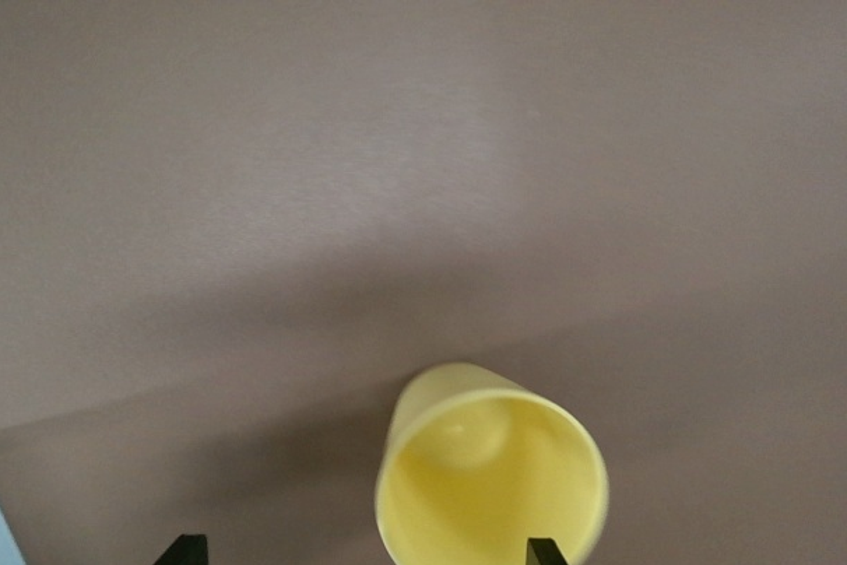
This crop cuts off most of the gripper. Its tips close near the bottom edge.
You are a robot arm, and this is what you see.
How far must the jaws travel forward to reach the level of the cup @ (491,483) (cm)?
8 cm
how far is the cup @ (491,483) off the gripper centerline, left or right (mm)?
Right: 50 mm
